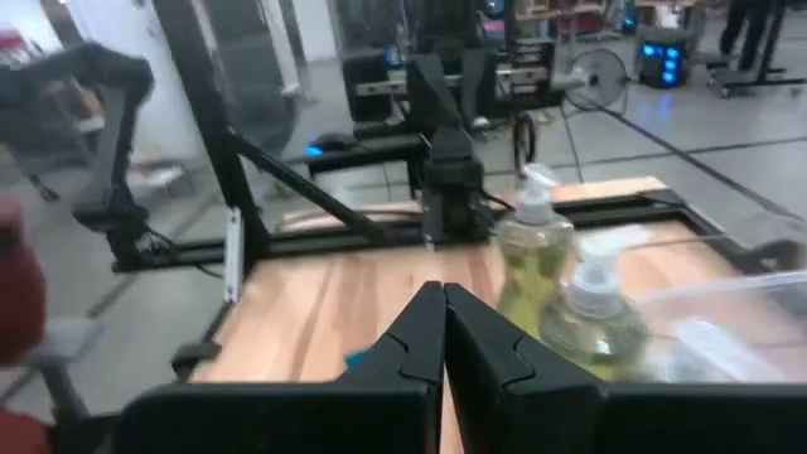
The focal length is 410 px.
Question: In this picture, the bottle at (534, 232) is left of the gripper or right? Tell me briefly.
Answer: Confirmed: right.

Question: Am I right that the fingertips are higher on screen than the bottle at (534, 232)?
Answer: No.

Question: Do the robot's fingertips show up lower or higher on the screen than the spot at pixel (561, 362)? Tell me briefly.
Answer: In the photo, the robot's fingertips appear higher than the spot at pixel (561, 362).

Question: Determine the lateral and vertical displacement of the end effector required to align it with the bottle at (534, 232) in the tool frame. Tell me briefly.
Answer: Move the gripper 94 mm right and 61 mm down.

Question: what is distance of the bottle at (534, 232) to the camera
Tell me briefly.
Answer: The bottle at (534, 232) sits about 327 mm away.

